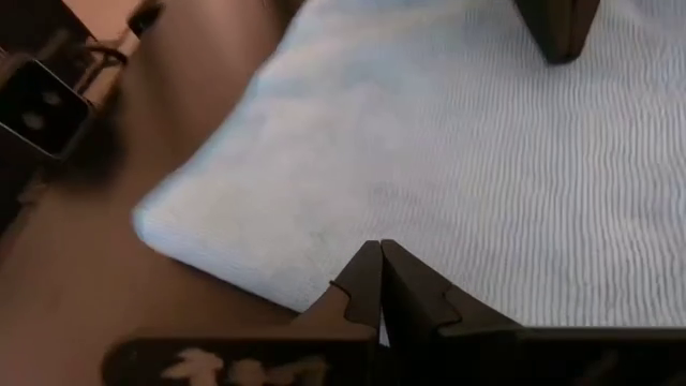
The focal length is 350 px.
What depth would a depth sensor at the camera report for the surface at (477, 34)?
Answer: ~7.1 inches
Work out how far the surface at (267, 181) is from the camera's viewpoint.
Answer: ~6.0 inches
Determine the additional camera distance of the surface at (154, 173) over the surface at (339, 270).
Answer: ~2.3 inches
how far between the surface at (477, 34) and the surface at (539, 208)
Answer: ~4.2 inches
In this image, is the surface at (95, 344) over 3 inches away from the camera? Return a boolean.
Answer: true
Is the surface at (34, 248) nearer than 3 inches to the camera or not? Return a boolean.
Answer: false
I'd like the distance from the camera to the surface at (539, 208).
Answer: ~4.7 inches
